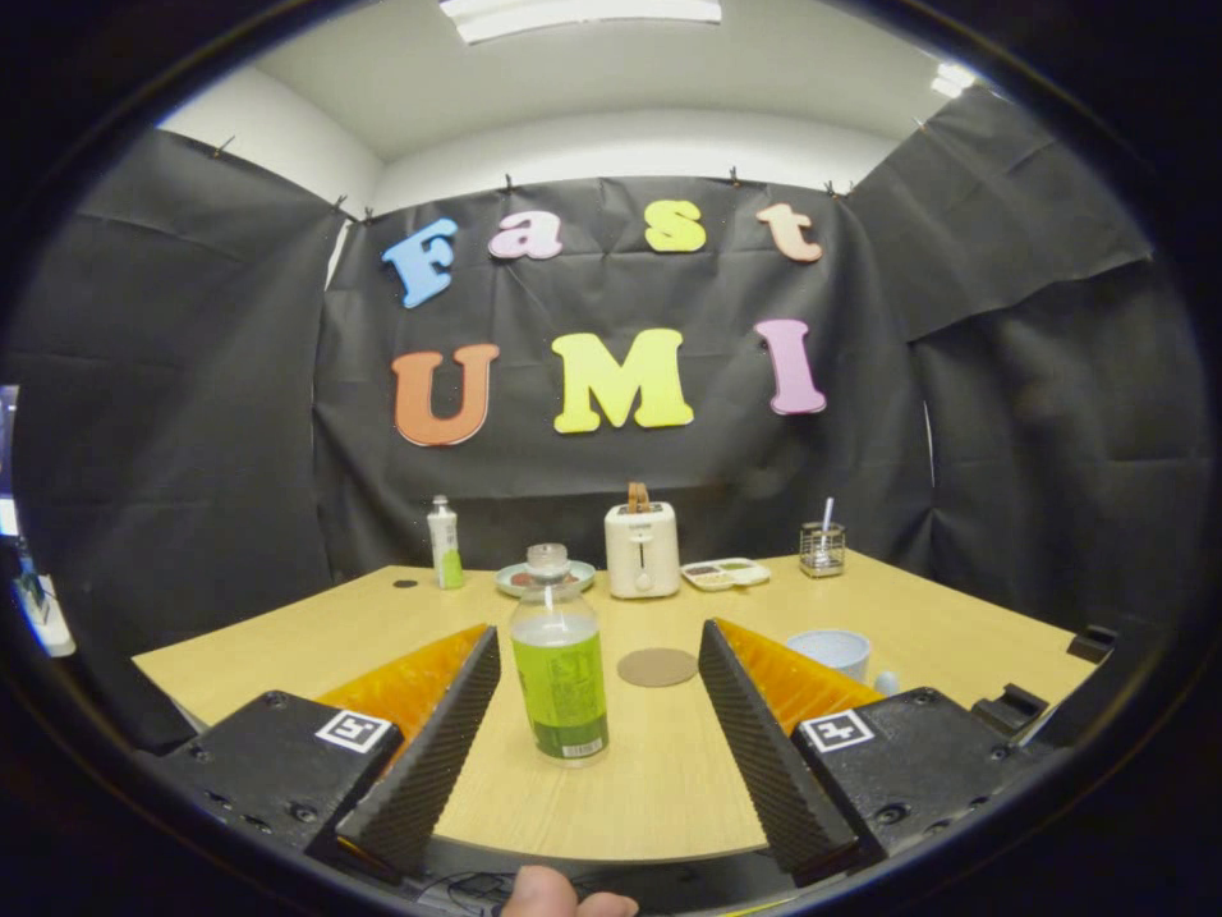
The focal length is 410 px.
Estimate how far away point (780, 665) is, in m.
0.101
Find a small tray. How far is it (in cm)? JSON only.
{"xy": [726, 573], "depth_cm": 72.6}
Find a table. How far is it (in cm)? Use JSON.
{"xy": [276, 643], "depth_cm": 38.7}
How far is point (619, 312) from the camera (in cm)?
103.1
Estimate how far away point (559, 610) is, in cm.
24.2
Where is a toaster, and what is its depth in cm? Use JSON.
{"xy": [642, 549], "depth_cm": 68.1}
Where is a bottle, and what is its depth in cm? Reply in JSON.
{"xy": [559, 672], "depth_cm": 22.6}
